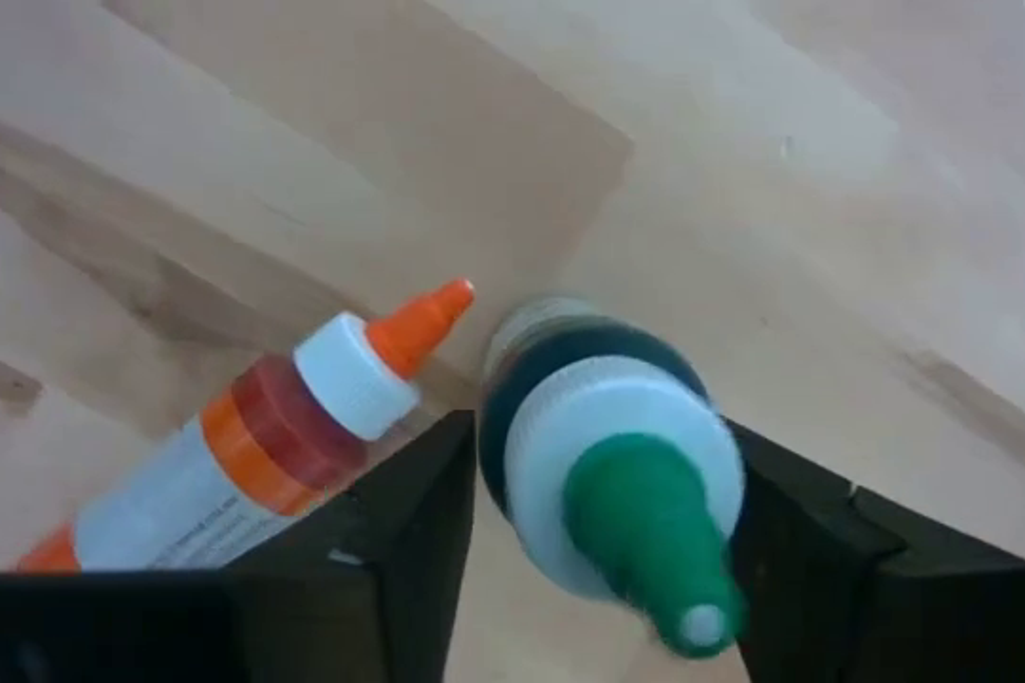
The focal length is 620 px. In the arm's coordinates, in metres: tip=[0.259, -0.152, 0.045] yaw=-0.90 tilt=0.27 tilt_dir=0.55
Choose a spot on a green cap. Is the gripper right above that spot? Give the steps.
Green cap: at (640, 522)
Where the gripper would land: (594, 444)
Error right in the picture ~ -0.002 m
Error up in the picture ~ 0.004 m
Picture right, in the arm's axes = (cos(yaw), sin(yaw)) = (cos(-0.90), sin(-0.90)) = (0.622, -0.783)
Picture up, in the arm's axes = (-sin(yaw), cos(yaw)) = (0.783, 0.622)
Move = error right * picture right + error up * picture up = -0.002 * (0.622, -0.783) + 0.004 * (0.783, 0.622) = (0.002, 0.004) m
Goal = tip + move = (0.259, -0.152) + (0.002, 0.004) = (0.261, -0.148) m
Length of the move = sqrt(0.002**2 + 0.004**2) = 0.004 m
Lined up (within 0.02 m)? 0.004 < 0.02, so yes
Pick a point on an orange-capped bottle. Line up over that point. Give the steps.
Orange-capped bottle: at (264, 454)
Where the gripper would land: (594, 444)
Error right in the picture ~ -0.066 m
Error up in the picture ~ -0.008 m
Picture right, in the arm's axes = (cos(yaw), sin(yaw)) = (cos(-0.90), sin(-0.90)) = (0.622, -0.783)
Picture up, in the arm's axes = (-sin(yaw), cos(yaw)) = (0.783, 0.622)
Move = error right * picture right + error up * picture up = -0.066 * (0.622, -0.783) + (-0.008) * (0.783, 0.622) = (-0.047, 0.047) m
Goal = tip + move = (0.259, -0.152) + (-0.047, 0.047) = (0.212, -0.105) m
Length of the move = sqrt((-0.047)**2 + 0.047**2) = 0.066 m
Lined up to begin with (within 0.02 m)? 0.066 >= 0.02, so no
